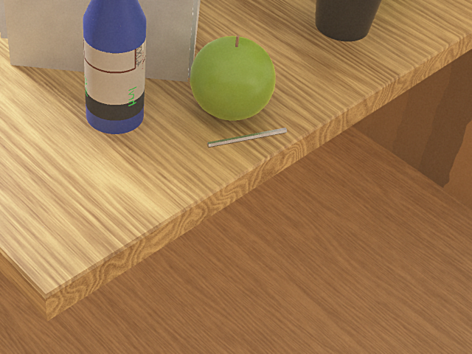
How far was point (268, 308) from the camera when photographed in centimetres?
164.5

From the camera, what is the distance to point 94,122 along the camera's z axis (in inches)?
28.14

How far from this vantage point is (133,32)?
65.4 cm

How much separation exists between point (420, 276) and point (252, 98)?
1.125 m

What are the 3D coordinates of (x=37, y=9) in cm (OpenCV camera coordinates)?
(-16.8, -14.1, 72.8)

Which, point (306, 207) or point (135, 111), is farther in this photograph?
point (306, 207)

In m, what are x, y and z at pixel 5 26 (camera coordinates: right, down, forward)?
(-0.204, -0.134, 0.763)

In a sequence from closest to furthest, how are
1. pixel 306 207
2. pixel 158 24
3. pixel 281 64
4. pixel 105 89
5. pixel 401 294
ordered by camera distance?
pixel 105 89
pixel 158 24
pixel 281 64
pixel 401 294
pixel 306 207

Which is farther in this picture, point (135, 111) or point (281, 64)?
point (281, 64)

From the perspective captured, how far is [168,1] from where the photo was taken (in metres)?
0.717

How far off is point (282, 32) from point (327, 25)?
0.148 ft

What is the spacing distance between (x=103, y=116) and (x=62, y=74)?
0.285 ft

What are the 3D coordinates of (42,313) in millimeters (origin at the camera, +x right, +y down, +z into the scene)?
(-138, 97, 614)

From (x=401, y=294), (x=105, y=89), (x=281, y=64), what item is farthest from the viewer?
(x=401, y=294)

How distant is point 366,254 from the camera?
1.766 metres

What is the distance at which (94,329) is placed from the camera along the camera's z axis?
5.161ft

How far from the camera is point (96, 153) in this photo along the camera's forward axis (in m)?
0.699

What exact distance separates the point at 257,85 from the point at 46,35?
0.193 metres

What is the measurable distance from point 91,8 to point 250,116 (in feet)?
0.537

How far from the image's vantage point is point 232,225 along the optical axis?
1.788 meters

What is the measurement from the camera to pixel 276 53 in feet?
2.691

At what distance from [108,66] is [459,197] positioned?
1.378 meters

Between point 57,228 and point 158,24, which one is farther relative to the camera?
point 158,24
